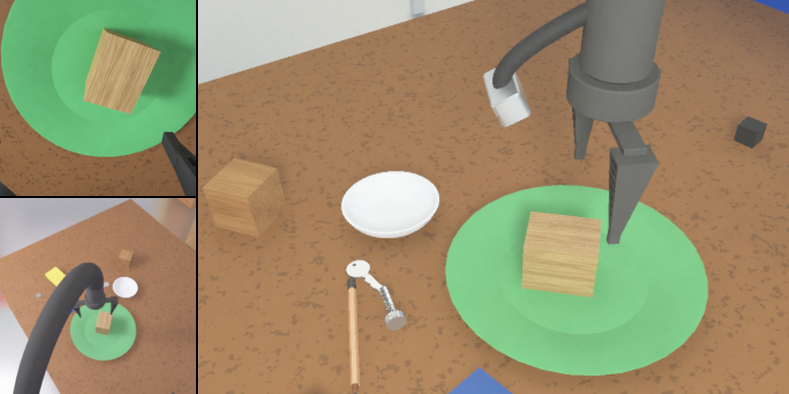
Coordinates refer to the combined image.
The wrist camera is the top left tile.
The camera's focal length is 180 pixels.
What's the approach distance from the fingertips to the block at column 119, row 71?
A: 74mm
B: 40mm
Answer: A
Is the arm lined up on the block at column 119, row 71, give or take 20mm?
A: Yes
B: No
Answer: B
